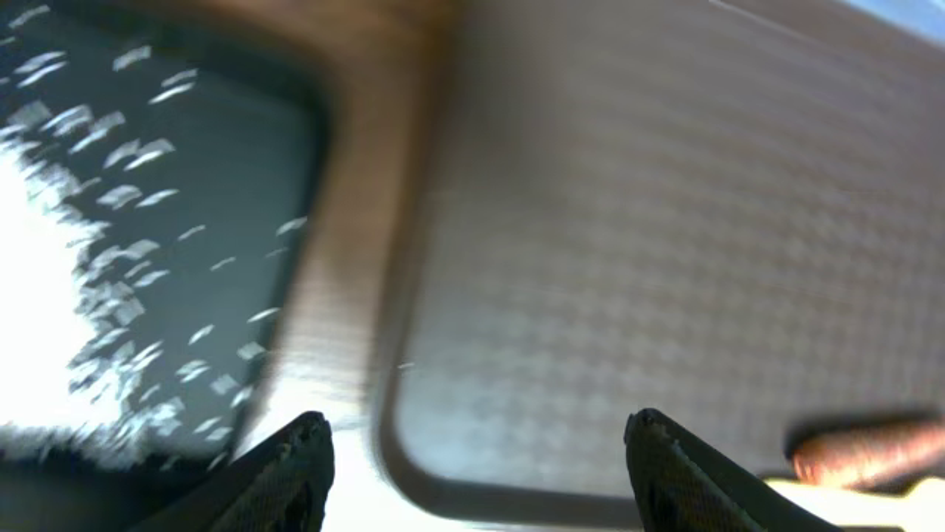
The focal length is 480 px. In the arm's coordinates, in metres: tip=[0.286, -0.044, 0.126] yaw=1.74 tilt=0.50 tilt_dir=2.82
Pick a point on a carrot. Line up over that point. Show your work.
Carrot: at (871, 447)
Where the gripper would land: (402, 332)
Offset right in the picture ≈ 0.262 m
Offset up in the picture ≈ -0.068 m
Picture right, in the arm's axes = (cos(yaw), sin(yaw)) = (cos(1.74), sin(1.74)) = (-0.168, 0.986)
Picture up, in the arm's axes = (-sin(yaw), cos(yaw)) = (-0.986, -0.168)
Move = offset right × picture right + offset up × picture up = 0.262 × (-0.168, 0.986) + (-0.068) × (-0.986, -0.168) = (0.023, 0.270) m
Goal = tip + move = (0.286, -0.044) + (0.023, 0.270) = (0.309, 0.226) m
Length of the move = √(0.023² + 0.270²) = 0.271 m
Lined up before moving (within 0.02 m)? 0.271 ≥ 0.02, so no
